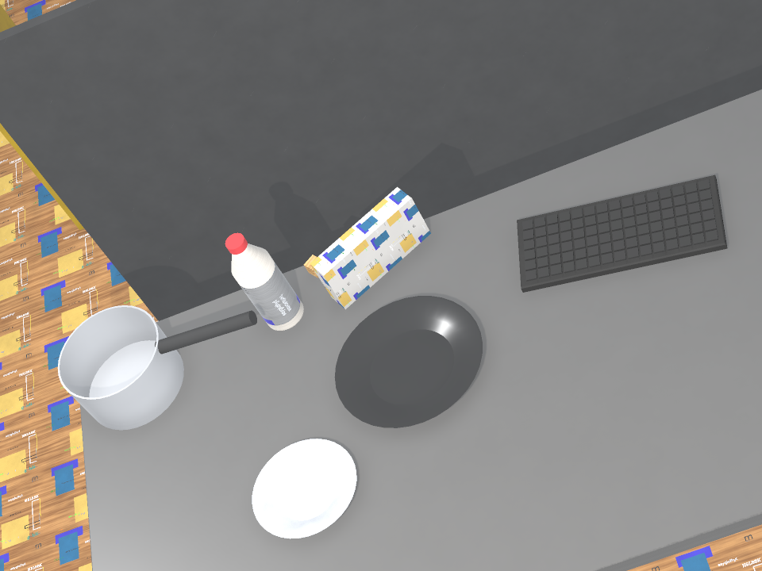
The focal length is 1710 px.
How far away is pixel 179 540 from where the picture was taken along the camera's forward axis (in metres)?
2.459

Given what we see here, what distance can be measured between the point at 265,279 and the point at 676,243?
603 mm

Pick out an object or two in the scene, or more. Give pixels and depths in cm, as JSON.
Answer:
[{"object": "bottle", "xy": [263, 284], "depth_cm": 253.5}, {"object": "plate", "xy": [304, 488], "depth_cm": 243.0}]

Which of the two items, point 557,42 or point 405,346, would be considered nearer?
point 405,346

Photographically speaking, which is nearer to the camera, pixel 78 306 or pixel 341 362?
pixel 341 362

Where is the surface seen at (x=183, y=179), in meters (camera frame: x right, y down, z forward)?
(-0.347, -0.186, 3.005)

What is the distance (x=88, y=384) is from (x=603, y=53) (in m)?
1.046

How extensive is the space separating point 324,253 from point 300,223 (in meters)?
0.589

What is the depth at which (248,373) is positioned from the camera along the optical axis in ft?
8.520

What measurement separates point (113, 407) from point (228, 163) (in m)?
0.602

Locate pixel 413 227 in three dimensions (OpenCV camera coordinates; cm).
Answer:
(4.9, -8.9, 259.8)

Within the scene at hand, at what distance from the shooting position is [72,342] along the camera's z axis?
8.678ft

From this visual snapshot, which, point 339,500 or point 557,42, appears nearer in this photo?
point 339,500

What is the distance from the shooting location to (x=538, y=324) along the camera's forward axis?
2458 mm

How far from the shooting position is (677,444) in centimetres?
226.4

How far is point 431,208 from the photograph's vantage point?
3171mm

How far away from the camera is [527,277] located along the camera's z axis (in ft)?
8.182

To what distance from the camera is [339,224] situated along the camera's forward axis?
3160 mm
